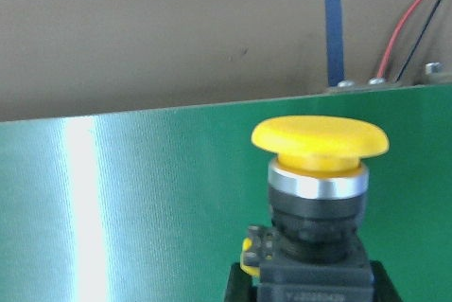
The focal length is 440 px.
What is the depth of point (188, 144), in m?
0.20
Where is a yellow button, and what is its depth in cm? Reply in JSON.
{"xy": [322, 144], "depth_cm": 12.9}
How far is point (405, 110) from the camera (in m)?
0.20
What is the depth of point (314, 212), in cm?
12.9
